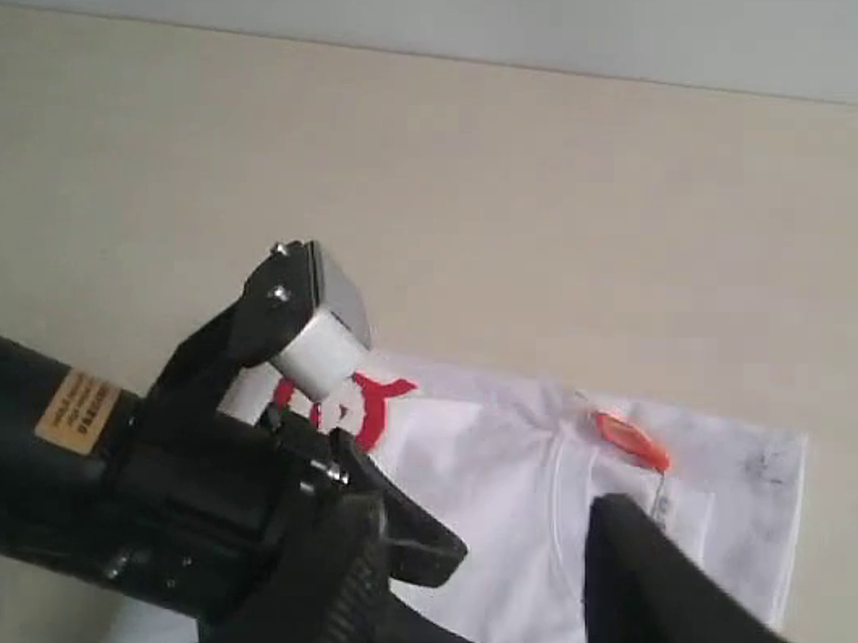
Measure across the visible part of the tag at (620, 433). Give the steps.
True span ≈ 5.2 cm
Edge pixels: (593, 416), (669, 464)
Span in pixels = √((669 − 593)² + (464 − 416)²) = 90 px
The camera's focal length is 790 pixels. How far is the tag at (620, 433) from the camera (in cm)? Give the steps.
Distance = focal length × true span ÷ span in pixels = 790 × 5.2 ÷ 90 = 45.6 cm
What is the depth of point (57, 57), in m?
0.733
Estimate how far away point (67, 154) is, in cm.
67.1
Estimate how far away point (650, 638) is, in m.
0.084
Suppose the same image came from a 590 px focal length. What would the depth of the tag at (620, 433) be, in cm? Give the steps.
Distance = focal length × true span ÷ span in pixels = 590 × 5.2 ÷ 90 = 34.1 cm
